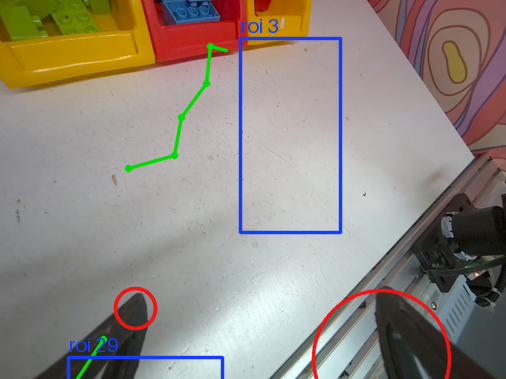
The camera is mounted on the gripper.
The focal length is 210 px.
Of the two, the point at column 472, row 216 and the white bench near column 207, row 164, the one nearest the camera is the white bench near column 207, row 164.
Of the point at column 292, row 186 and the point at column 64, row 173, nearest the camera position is the point at column 64, row 173.
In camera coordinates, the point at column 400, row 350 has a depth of 8.0 cm.
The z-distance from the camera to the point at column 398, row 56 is 49.6 cm.
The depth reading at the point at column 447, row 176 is 41.4 cm.
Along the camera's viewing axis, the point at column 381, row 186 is 33.4 cm out.
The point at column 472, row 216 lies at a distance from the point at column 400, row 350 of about 35.0 cm.
